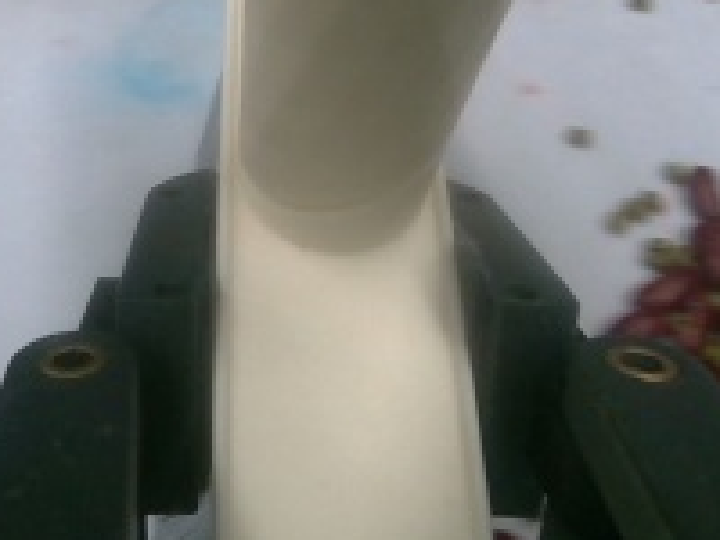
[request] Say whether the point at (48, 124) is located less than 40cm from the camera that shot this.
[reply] Yep
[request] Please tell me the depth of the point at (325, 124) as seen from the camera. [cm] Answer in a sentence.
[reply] The distance from the camera to the point at (325, 124) is 8.3cm.
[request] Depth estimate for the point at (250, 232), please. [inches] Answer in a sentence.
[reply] The z-distance from the camera to the point at (250, 232) is 3.7in.
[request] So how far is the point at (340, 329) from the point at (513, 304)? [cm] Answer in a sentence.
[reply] The distance from the point at (340, 329) to the point at (513, 304) is 1.9cm.
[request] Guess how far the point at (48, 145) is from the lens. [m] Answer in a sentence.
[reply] In this image, the depth of the point at (48, 145) is roughly 0.192m.
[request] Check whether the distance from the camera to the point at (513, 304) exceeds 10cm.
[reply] Nope
